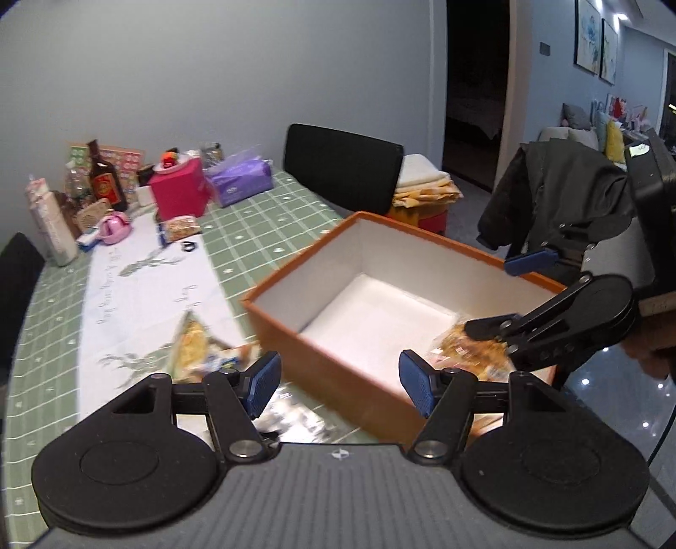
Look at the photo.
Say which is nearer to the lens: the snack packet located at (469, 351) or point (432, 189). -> the snack packet located at (469, 351)
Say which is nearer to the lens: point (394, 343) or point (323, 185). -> point (394, 343)
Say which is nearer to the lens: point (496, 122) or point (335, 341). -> point (335, 341)
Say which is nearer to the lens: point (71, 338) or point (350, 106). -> point (71, 338)
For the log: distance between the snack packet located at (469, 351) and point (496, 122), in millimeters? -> Roughly 3176 millimetres.
